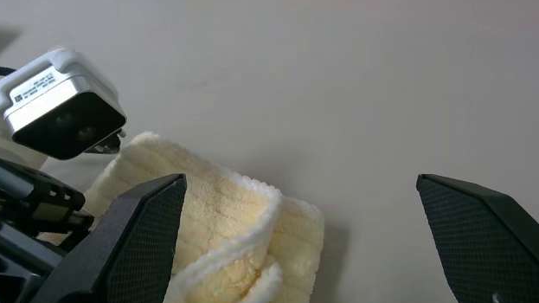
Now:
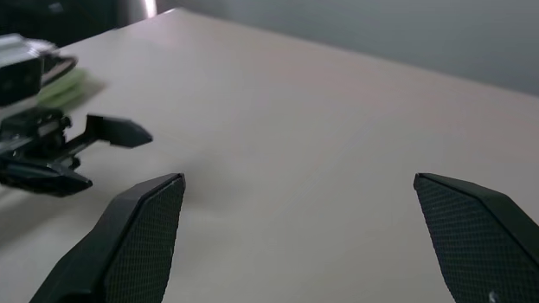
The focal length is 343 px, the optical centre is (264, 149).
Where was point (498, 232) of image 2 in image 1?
on the gripper
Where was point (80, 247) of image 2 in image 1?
on the gripper
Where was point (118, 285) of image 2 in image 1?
on the gripper
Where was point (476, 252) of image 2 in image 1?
on the gripper
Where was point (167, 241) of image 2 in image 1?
on the gripper
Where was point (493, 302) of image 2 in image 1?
on the gripper
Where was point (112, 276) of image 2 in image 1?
on the gripper
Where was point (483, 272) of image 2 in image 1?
on the gripper
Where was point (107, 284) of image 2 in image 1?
on the gripper
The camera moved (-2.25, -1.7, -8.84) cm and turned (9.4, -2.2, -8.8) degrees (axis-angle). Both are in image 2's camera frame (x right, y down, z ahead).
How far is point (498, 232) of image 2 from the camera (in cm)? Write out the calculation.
Same point in image 1: it moves with the camera, so can't triangulate
Depth: about 6.7 cm
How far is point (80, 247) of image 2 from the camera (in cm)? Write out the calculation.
Same point in image 1: it moves with the camera, so can't triangulate
Depth: about 6.3 cm
